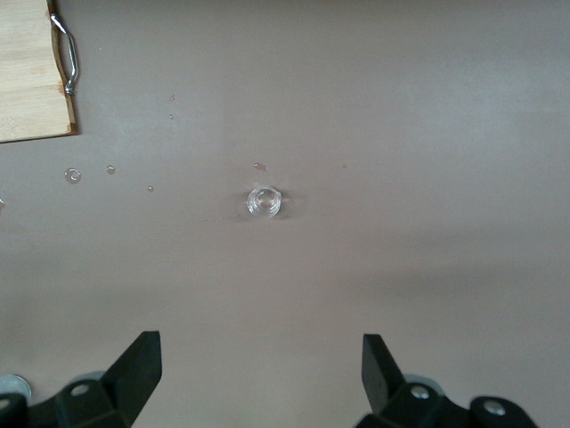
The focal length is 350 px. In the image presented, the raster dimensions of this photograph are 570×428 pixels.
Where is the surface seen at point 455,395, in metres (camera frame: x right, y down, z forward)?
(0.305, 0.326, 0.618)

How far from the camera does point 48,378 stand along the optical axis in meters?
0.622

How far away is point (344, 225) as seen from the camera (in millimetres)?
574

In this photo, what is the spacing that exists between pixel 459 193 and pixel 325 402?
437 millimetres

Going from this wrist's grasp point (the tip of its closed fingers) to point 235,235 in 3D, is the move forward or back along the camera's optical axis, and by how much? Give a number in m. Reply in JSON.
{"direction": "forward", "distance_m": 0.414}

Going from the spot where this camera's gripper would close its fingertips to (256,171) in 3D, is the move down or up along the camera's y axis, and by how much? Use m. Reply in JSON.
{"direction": "up", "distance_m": 0.131}

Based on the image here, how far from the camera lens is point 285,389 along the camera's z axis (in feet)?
2.036

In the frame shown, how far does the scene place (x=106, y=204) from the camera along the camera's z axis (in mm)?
572

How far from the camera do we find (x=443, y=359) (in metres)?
0.609

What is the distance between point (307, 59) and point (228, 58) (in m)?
0.123

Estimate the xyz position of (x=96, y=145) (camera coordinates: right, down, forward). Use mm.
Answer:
(-310, -113, 557)

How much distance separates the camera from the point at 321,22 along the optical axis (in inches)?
20.71

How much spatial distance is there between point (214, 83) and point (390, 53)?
279mm

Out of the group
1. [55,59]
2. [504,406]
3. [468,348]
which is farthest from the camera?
[468,348]

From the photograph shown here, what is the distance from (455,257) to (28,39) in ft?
2.489

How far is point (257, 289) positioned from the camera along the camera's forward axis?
592mm

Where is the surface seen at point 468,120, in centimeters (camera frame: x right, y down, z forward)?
(29.0, -15.1, 54.6)

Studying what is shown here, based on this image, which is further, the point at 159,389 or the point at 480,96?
the point at 159,389

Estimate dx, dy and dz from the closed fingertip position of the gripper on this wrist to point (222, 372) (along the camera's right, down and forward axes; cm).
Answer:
(-10.6, 22.2, 45.3)

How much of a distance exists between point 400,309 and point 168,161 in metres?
0.464

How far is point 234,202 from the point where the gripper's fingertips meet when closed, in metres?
0.420

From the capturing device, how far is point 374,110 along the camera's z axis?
0.545 metres

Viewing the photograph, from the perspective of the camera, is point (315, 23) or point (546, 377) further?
point (546, 377)

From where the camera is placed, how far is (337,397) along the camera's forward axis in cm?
62.2

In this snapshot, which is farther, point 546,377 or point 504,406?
point 546,377

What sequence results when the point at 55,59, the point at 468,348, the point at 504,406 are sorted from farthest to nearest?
1. the point at 468,348
2. the point at 55,59
3. the point at 504,406

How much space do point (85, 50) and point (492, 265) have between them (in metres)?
0.751
